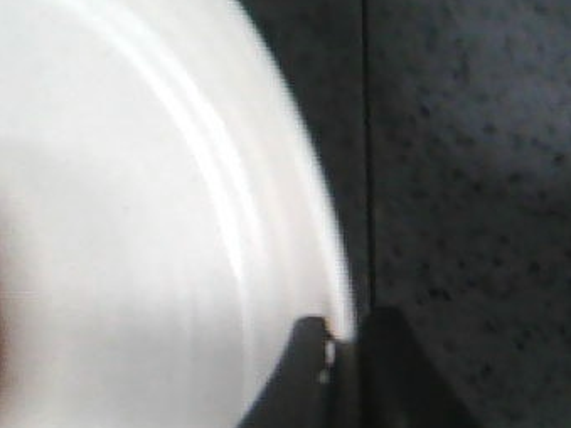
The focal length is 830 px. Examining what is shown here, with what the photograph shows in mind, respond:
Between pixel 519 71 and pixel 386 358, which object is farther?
pixel 519 71

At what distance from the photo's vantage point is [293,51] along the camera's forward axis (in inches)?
6.98

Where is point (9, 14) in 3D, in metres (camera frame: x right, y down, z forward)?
(-0.054, -0.039, 0.164)

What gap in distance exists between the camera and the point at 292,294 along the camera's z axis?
14.6 cm

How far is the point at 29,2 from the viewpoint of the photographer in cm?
16.2

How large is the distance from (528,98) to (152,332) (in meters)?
0.089

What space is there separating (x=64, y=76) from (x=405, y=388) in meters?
0.101

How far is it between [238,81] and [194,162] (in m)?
0.018

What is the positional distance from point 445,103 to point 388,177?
0.020 m

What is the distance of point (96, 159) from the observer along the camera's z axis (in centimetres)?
16.3

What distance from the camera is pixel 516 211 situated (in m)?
0.169

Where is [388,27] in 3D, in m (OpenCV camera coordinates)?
(0.022, -0.040, 0.173)

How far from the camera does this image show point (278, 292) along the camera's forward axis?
0.150 meters

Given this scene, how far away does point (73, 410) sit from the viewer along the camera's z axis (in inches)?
6.74

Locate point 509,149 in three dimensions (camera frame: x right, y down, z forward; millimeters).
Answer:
(46, -13, 169)

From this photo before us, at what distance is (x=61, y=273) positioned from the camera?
169 mm

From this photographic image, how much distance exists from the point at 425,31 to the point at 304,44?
26mm

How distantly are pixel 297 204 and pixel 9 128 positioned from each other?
0.063 m

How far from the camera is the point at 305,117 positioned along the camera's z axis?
0.580ft

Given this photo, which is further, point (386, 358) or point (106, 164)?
point (106, 164)

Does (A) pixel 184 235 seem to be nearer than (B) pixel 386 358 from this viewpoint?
No
